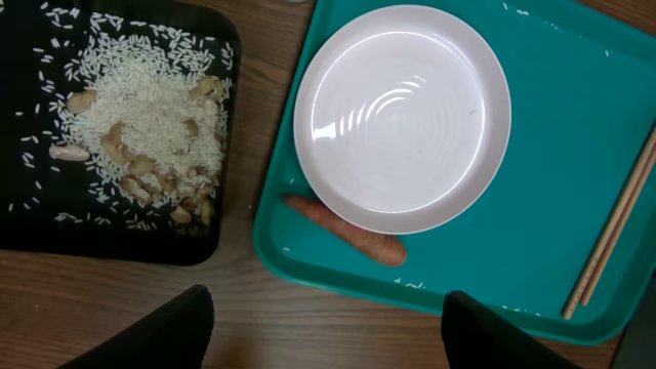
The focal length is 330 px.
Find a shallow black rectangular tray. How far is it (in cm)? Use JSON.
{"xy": [30, 221], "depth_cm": 26.8}
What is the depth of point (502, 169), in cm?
31.5
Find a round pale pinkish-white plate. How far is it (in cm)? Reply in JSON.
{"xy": [403, 117], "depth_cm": 28.9}
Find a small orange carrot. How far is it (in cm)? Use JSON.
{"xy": [349, 231], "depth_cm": 28.6}
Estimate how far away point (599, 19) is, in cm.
28.5
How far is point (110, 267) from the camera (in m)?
0.29
